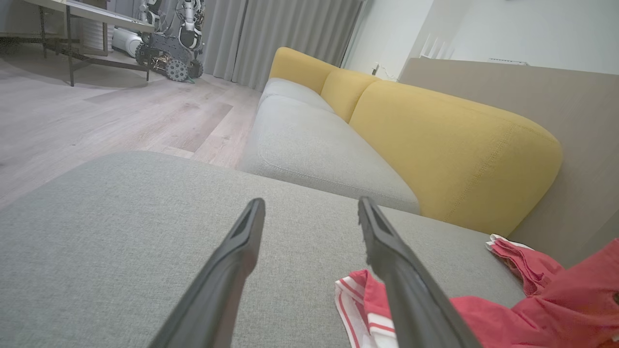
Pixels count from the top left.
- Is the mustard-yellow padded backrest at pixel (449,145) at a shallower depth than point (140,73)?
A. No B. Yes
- B
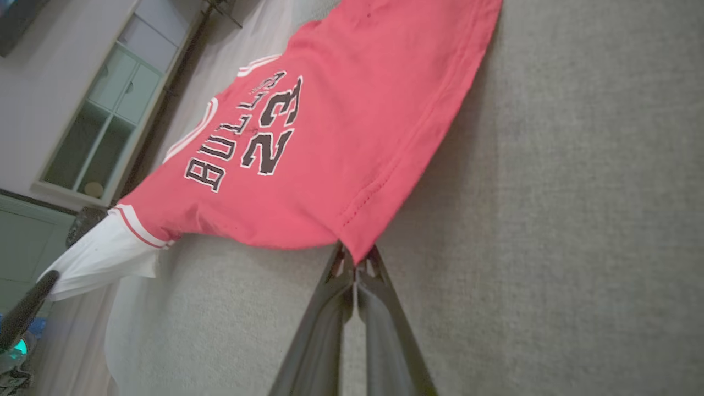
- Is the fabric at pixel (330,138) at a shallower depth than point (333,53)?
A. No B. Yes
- B
